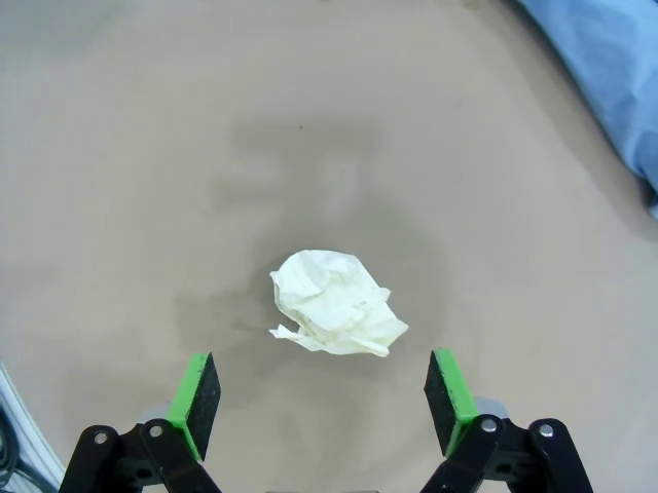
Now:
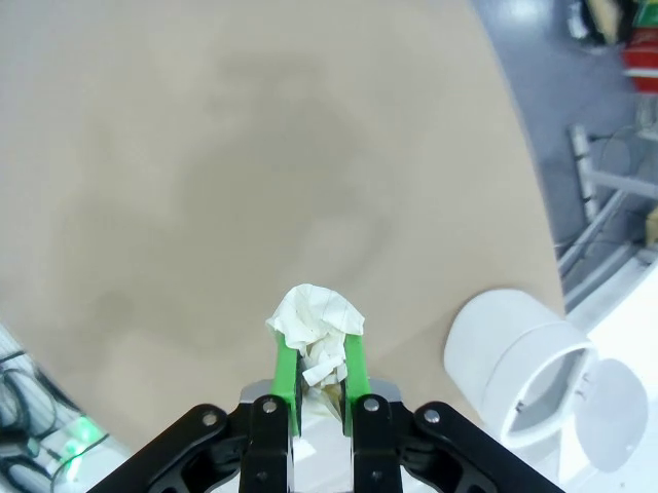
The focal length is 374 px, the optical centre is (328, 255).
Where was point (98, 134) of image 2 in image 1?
[354, 420]
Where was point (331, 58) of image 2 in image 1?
[611, 355]
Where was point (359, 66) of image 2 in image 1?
[625, 361]
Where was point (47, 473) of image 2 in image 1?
out of view
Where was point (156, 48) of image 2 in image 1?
[463, 329]
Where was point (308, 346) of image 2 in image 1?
moved
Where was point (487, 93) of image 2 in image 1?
out of view
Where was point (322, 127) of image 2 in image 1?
[580, 423]
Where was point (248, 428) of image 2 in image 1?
on the gripper
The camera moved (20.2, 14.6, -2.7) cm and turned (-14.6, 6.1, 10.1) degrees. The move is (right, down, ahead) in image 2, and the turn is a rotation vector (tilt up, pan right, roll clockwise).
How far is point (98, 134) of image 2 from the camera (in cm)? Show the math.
Match in image 1: (354, 420)
Lens distortion: too large to triangulate
Depth by eye ≈ 26.5 cm
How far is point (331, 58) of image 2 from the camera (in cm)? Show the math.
Match in image 1: (611, 355)
Lens distortion: too large to triangulate
Depth by eye ≈ 28.7 cm
